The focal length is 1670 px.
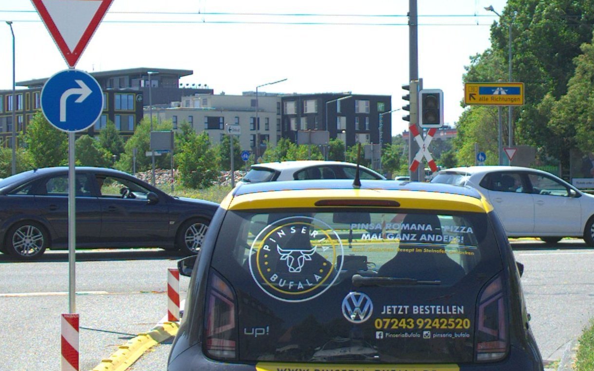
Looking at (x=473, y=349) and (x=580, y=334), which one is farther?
(x=580, y=334)

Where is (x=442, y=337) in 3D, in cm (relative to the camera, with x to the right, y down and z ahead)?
(57, 59, 651)

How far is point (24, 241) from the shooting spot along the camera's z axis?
26019 mm

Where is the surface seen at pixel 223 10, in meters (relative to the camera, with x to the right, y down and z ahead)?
(-0.72, -1.69, 16.25)

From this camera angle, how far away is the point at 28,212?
84.9 feet

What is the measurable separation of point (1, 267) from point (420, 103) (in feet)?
68.5

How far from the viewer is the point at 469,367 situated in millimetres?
6394

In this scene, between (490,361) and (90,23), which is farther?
(90,23)

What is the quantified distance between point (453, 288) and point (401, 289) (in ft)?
1.60

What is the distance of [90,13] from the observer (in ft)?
52.9

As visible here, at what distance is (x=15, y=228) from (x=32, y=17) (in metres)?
10.3

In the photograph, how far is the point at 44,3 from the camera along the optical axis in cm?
1836

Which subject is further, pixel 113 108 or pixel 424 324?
pixel 113 108

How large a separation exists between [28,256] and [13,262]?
5.13ft

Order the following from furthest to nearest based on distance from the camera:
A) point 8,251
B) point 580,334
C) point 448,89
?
point 448,89 > point 8,251 > point 580,334

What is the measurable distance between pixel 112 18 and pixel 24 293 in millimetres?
5082

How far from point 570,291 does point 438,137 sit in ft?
74.4

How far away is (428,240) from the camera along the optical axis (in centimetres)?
664

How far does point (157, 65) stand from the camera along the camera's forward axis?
52.9 ft

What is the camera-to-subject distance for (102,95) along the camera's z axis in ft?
53.2

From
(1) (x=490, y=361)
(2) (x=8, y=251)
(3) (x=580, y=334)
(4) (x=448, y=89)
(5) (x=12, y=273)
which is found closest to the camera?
(1) (x=490, y=361)

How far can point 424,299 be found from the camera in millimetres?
6556

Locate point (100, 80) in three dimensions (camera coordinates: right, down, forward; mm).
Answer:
(-1890, -1003, 16144)
